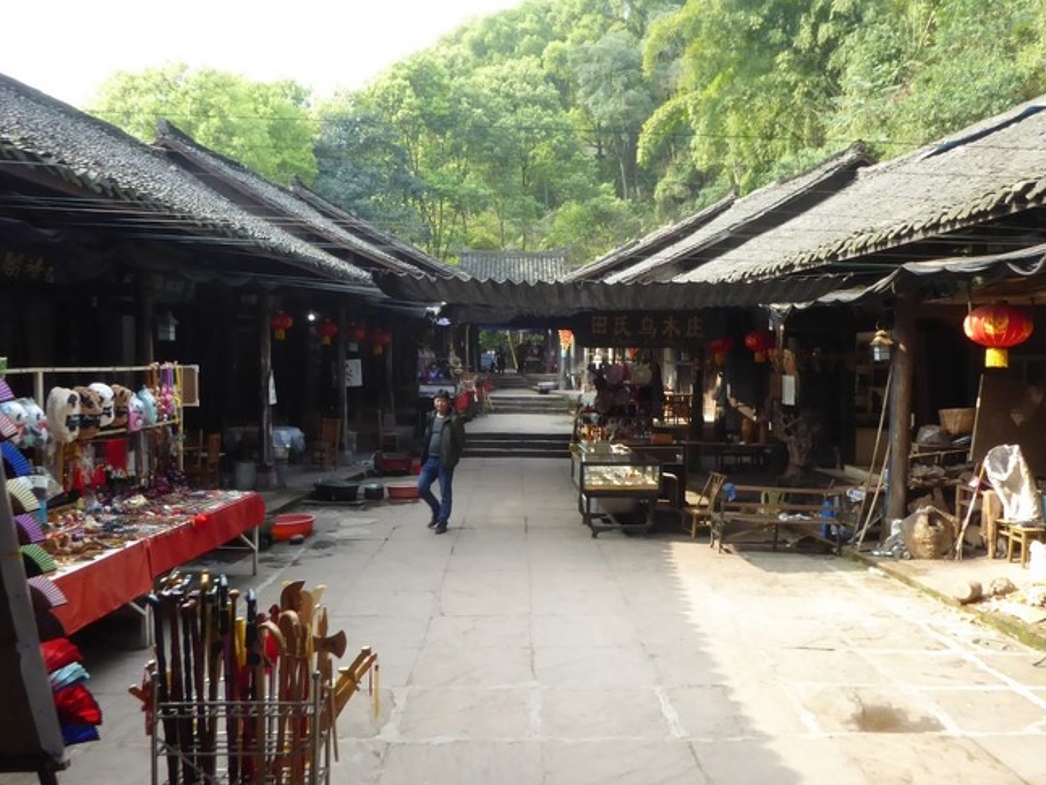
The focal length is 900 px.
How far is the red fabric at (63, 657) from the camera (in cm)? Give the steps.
Edges: (44, 666), (80, 651)
Physical span ≈ 18.8 cm
Span in pixels = sqrt((80 - 44)^2 + (666 - 651)^2) = 39 px
Distance = focal length * physical span / span in pixels = 900 * 18.8 / 39 = 433.8 cm
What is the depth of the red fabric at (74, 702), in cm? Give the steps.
Edges: (55, 706), (100, 707)
Physical span ≈ 20.7 cm
Span in pixels = sqrt((100 - 55)^2 + (707 - 706)^2) = 45 px
Distance = focal length * physical span / span in pixels = 900 * 20.7 / 45 = 414.0 cm
